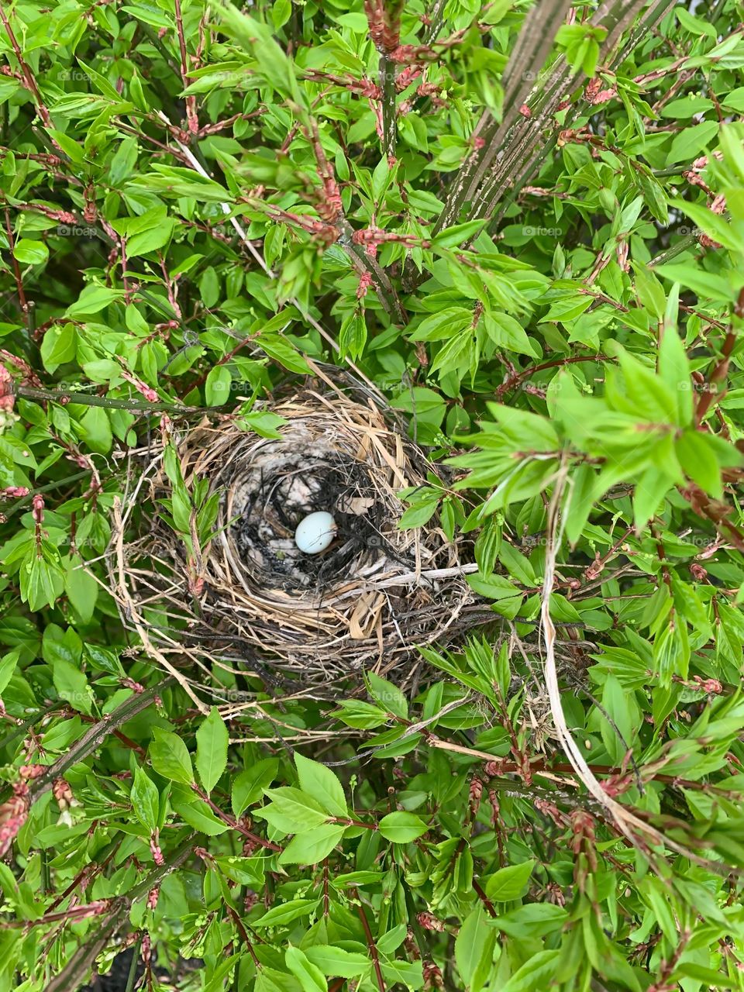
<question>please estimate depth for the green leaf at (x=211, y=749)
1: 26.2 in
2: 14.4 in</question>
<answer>2: 14.4 in</answer>
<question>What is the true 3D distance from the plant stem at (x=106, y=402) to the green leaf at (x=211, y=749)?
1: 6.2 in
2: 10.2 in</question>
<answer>1: 6.2 in</answer>
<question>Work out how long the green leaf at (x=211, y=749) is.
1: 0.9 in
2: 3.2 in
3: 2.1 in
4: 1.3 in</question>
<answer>4: 1.3 in</answer>
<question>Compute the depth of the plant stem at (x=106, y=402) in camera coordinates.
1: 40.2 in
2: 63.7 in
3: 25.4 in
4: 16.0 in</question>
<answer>4: 16.0 in</answer>
